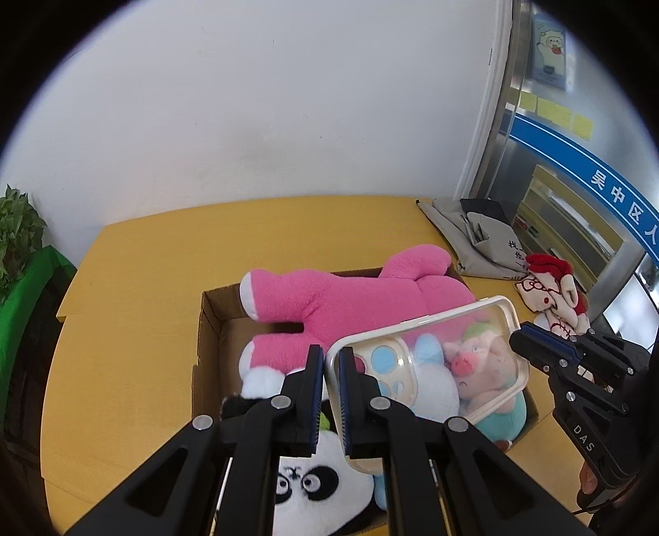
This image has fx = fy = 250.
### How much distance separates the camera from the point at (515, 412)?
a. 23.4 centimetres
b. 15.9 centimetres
a. 23.4 centimetres

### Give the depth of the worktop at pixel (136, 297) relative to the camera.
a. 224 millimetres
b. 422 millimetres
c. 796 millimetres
b. 422 millimetres

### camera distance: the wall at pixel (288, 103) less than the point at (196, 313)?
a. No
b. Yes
a. No

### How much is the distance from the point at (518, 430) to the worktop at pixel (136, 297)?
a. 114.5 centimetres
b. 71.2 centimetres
b. 71.2 centimetres

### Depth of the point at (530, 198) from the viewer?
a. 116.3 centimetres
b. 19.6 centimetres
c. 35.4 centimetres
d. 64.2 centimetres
d. 64.2 centimetres

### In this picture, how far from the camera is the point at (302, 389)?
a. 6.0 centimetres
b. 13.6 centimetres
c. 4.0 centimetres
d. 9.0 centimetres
d. 9.0 centimetres

